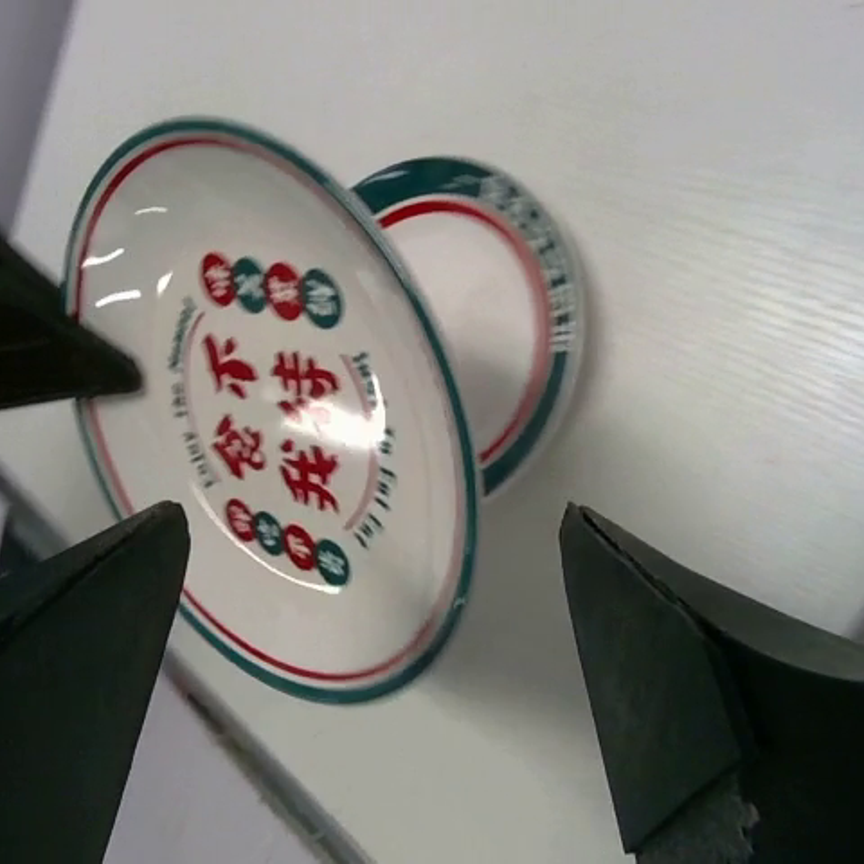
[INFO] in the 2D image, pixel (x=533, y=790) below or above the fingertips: Below.
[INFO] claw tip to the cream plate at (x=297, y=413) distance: 9.7 centimeters.
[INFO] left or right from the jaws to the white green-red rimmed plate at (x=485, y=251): Right.
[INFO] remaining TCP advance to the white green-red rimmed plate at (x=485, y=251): 22.3 centimeters.
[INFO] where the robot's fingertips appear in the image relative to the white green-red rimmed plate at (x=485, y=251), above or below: Below.
